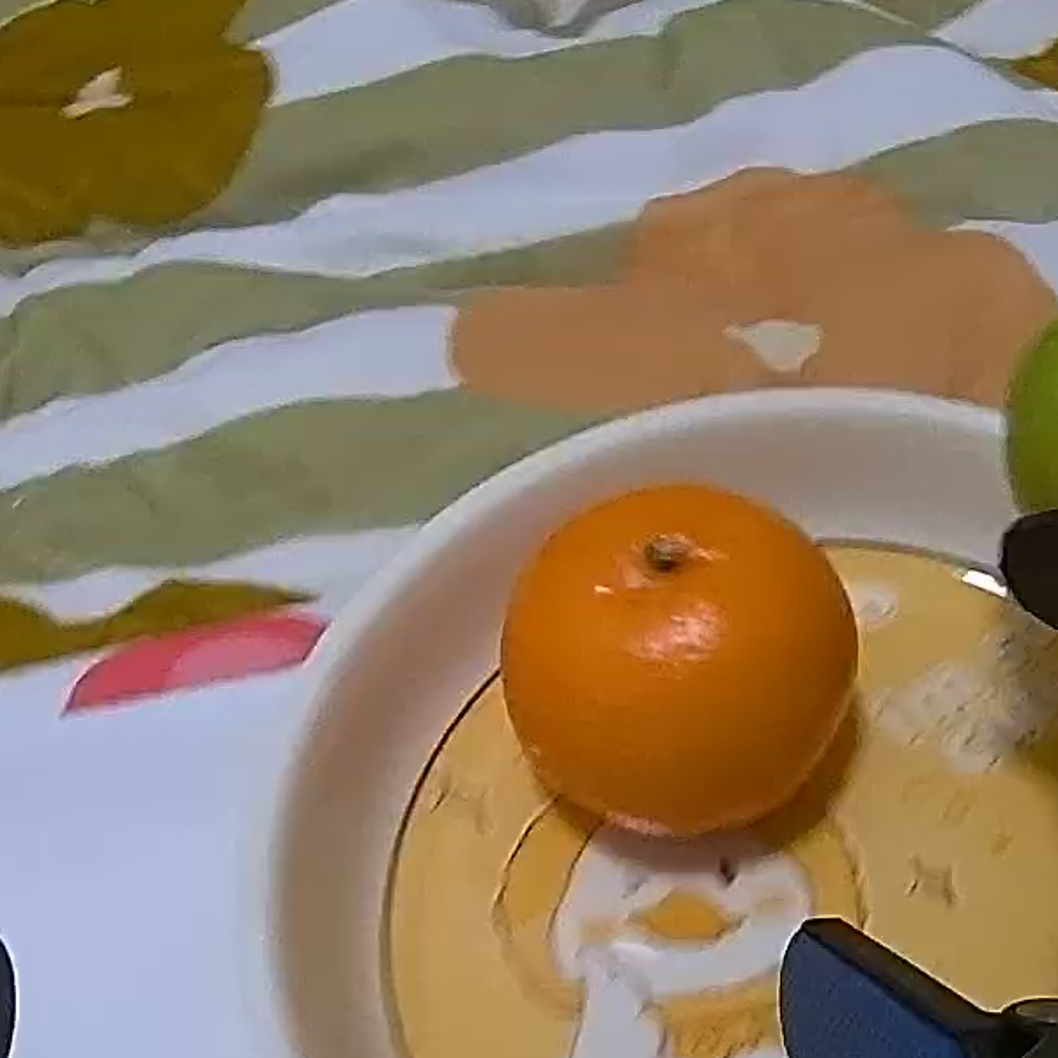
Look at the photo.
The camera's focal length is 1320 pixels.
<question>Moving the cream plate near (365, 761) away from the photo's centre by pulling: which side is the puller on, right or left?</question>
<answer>Left.</answer>
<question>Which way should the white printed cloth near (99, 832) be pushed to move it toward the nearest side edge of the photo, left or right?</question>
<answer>Left.</answer>
